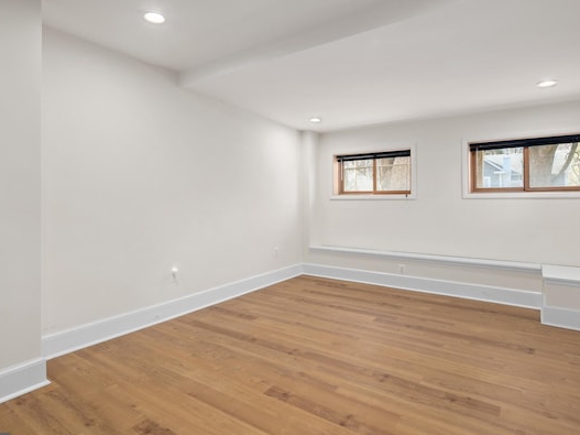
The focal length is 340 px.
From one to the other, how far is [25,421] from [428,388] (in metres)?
2.33

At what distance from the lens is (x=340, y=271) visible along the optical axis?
17.3ft

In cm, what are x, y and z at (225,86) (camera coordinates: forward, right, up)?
(352, -66, 133)

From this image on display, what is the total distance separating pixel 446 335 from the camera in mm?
3079

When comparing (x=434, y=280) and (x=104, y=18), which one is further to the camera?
(x=434, y=280)

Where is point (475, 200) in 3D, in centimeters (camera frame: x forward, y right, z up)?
(447, 239, 21)

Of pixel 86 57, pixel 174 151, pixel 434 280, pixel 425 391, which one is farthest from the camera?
pixel 434 280

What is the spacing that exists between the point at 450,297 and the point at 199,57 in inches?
154

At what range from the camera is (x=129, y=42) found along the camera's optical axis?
2.82 meters

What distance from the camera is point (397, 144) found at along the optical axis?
5044 millimetres

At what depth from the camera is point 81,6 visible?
231 centimetres

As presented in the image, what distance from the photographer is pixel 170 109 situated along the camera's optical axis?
3460 millimetres

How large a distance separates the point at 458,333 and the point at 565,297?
115 cm

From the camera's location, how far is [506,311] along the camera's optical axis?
12.4 feet

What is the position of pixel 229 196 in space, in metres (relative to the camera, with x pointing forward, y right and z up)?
(4.23, -0.75, 0.25)

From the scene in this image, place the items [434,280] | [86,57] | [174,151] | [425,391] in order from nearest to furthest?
[425,391]
[86,57]
[174,151]
[434,280]

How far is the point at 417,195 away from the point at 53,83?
4313mm

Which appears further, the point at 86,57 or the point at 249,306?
the point at 249,306

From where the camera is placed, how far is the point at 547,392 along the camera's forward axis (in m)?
2.15

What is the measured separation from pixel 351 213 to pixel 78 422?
4.37 meters

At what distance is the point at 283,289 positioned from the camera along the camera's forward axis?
4.68 m

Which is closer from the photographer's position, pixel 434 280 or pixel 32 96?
pixel 32 96

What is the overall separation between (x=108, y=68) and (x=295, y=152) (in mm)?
3029
